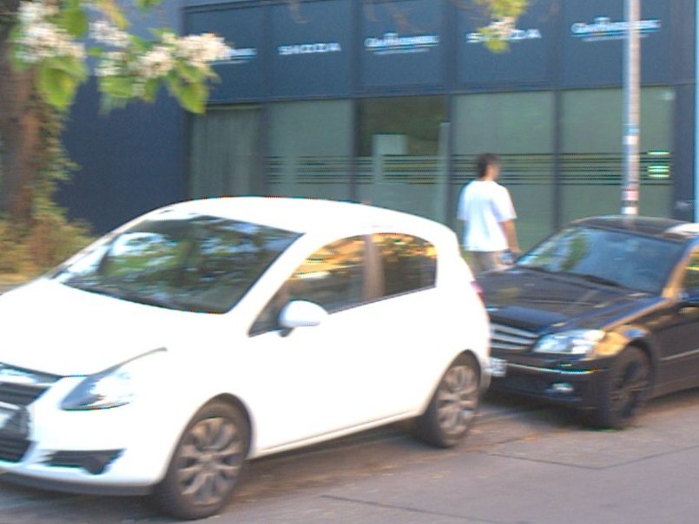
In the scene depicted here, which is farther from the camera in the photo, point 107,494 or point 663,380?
point 663,380

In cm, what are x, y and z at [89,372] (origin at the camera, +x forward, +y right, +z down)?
(693, -129, 52)

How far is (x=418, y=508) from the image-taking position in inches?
296

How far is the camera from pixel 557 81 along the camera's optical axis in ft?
65.1

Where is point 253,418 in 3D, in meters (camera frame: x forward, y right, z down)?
(7.55, -0.51, 0.80)

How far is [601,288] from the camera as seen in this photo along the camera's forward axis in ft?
36.3

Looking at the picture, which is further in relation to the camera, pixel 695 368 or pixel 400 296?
pixel 695 368

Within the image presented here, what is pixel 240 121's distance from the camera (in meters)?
26.6

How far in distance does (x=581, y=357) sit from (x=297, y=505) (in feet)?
10.6

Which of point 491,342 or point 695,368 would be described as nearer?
point 491,342

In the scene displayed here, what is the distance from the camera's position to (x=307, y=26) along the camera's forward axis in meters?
22.3

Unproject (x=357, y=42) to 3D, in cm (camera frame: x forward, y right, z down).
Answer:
(2172, 12, -326)

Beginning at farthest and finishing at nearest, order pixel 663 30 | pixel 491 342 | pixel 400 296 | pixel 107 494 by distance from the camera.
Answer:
1. pixel 663 30
2. pixel 491 342
3. pixel 400 296
4. pixel 107 494

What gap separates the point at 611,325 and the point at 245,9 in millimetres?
13774

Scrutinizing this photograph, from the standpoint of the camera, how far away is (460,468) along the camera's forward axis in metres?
8.72

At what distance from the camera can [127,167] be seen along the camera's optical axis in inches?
976

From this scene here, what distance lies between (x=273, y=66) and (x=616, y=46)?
5950mm

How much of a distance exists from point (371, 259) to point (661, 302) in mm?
3385

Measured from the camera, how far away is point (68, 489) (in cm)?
685

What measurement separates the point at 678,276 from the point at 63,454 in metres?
6.05

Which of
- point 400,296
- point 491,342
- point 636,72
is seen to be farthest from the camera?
point 636,72

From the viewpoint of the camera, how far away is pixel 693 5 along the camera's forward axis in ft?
61.6

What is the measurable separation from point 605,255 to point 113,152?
48.7 feet
